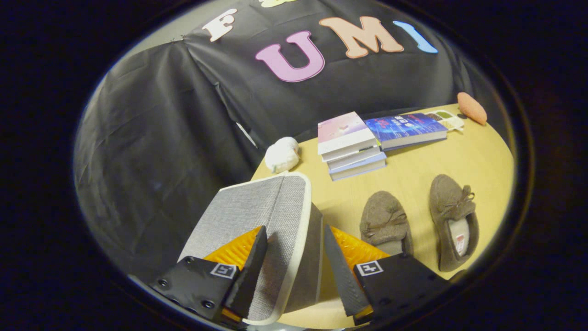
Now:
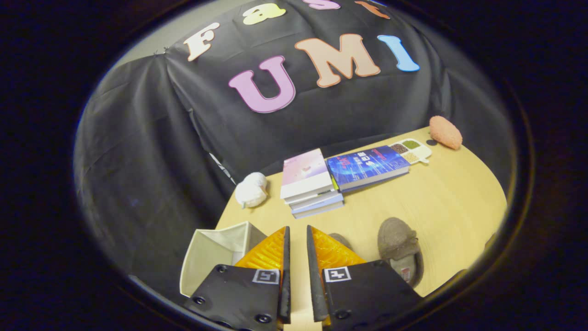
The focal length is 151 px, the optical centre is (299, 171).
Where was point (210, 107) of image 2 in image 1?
[237, 79]
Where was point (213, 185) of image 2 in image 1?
[240, 154]
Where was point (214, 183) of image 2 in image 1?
[241, 152]
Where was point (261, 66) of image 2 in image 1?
[288, 40]
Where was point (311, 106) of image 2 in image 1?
[341, 76]
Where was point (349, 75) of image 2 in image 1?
[376, 49]
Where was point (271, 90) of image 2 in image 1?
[300, 60]
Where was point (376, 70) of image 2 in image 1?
[400, 47]
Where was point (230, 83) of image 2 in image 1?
[257, 56]
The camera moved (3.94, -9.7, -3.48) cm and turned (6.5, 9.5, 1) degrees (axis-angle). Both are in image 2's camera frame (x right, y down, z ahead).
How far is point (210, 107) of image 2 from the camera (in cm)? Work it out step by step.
Match in image 1: (237, 79)
Lens distortion: too large to triangulate
Depth by eye: about 68.1 cm
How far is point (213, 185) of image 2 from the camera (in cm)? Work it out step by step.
Match in image 1: (240, 154)
Lens distortion: too large to triangulate
Depth by eye: about 76.7 cm
